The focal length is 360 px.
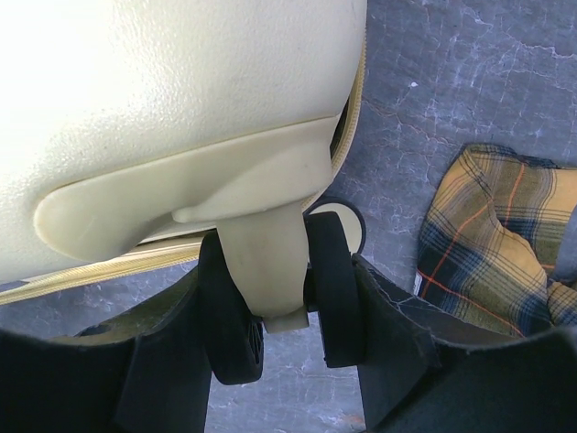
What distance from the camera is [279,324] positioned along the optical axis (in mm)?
116

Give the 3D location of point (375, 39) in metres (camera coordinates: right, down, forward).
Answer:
(0.066, -0.133, 0.268)

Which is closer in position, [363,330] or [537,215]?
[363,330]

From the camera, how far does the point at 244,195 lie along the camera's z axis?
85 mm

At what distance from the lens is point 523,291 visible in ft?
0.920

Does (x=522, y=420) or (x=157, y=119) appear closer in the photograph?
(x=522, y=420)

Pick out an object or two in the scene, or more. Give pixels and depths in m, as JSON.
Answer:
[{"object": "plaid cloth", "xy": [490, 235], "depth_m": 0.289}, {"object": "black twin wheel", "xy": [334, 300], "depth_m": 0.106}]

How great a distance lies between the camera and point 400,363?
0.077 m

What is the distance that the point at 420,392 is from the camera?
2.58 inches

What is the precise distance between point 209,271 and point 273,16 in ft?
0.235

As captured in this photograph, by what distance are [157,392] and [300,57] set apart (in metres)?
0.074

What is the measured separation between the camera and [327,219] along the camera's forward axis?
0.118m

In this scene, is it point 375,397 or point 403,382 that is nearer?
point 403,382

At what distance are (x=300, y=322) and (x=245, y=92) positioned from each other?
0.077 m

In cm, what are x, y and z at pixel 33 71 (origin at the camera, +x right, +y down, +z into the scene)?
(-4.5, -2.5, 6.2)

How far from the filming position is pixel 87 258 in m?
0.089

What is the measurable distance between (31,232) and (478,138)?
299mm

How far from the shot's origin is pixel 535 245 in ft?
0.971
